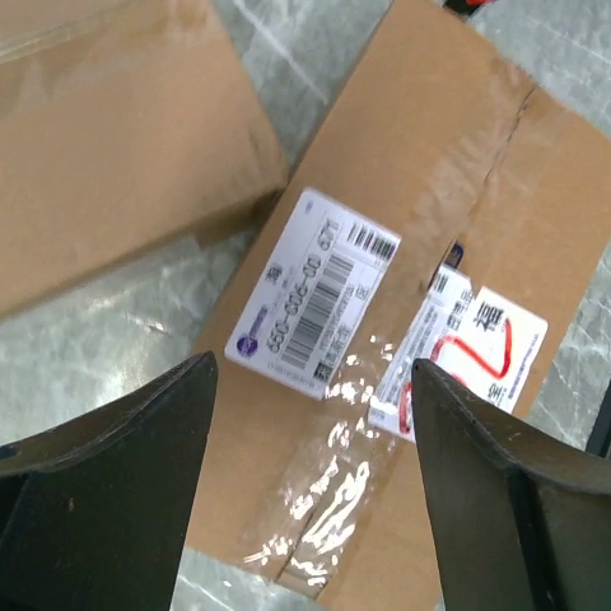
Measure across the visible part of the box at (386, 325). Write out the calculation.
Real span ≈ 24.5 cm
Edges: (267, 575), (512, 66)
Apparent span = √((512 - 267)² + (575 - 66)²) = 565 px
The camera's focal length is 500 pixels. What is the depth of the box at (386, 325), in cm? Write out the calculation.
Depth = focal length × real span / apparent span = 500 × 24.5 / 565 = 21.7 cm
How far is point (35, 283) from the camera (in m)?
0.171
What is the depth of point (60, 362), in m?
0.268
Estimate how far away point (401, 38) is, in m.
0.212
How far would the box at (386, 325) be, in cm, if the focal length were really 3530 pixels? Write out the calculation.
Depth = focal length × real span / apparent span = 3530 × 24.5 / 565 = 153.1 cm
